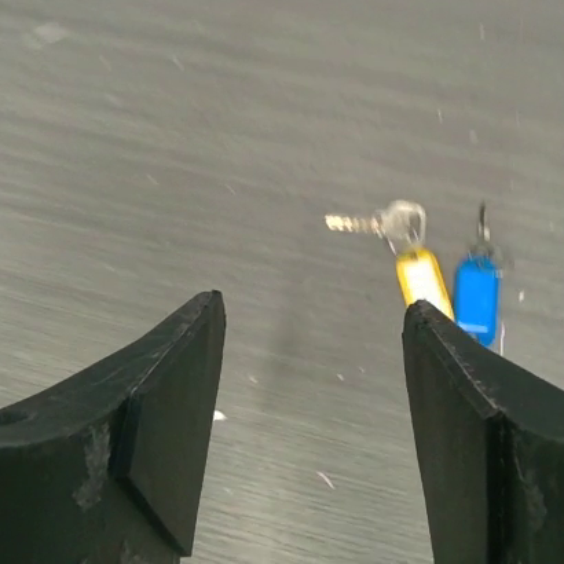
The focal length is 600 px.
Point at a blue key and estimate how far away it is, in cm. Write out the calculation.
Position in the image: (478, 274)
Edges: (455, 274), (499, 276)
Size in pixels = √((499 − 455)² + (276 − 274)²) = 44 px
Physical size ≈ 2.3 cm
Distance from the camera = focal length × physical size ÷ size in pixels = 600 × 2.3 ÷ 44 = 31.4 cm
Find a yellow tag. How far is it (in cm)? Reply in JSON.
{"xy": [417, 264], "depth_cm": 31.0}
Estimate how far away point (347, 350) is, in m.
0.30
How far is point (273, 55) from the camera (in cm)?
33.8
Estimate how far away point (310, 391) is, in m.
0.30
